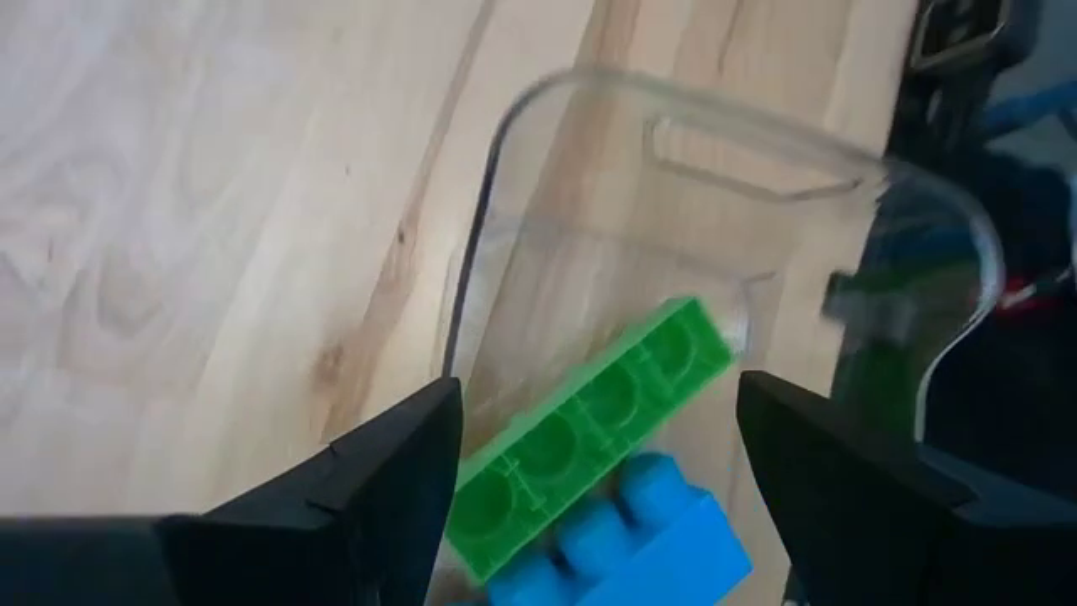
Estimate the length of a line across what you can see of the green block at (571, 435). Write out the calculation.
Physical span ~ 12.0 cm
Edges: (451, 542), (707, 316)
Span in pixels = sqrt((707 - 451)**2 + (542 - 316)**2) = 341 px
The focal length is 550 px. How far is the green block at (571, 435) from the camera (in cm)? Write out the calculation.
Distance from the camera = focal length * physical span / span in pixels = 550 * 12.0 / 341 = 19.4 cm
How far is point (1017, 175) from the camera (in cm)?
57.9
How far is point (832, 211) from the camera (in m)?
0.291
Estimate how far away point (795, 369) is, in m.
0.279
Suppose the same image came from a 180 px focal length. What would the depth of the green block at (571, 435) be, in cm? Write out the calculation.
Distance from the camera = focal length * physical span / span in pixels = 180 * 12.0 / 341 = 6.3 cm
